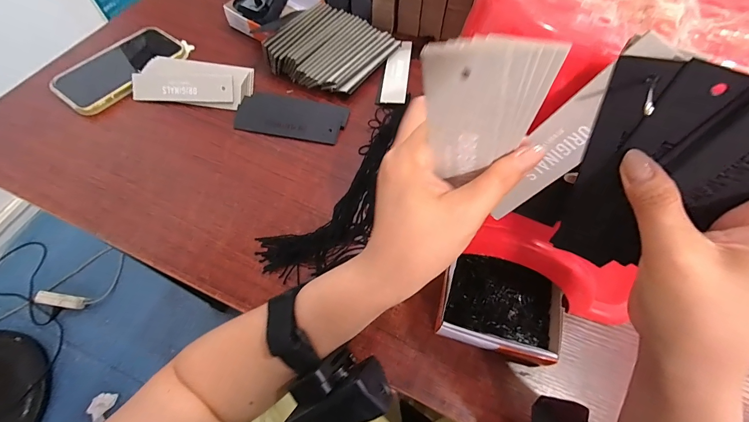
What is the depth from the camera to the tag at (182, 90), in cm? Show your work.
Edge pixels: (132, 87), (232, 88)
Physical size across the view ≈ 12.4 cm
Apparent size = √((232 − 132)² + (88 − 87)²) = 100 px
Focal length ≈ 340 px
Depth = focal length × physical size ÷ apparent size = 340 × 12.4 ÷ 100 = 42.2 cm
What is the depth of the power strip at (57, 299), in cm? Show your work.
Edge pixels: (34, 296), (86, 304)
Physical size across the view ≈ 16.0 cm
Apparent size = √((86 − 34)² + (304 − 296)²) = 53 px
Depth = focal length × physical size ÷ apparent size = 340 × 16.0 ÷ 53 = 102.6 cm
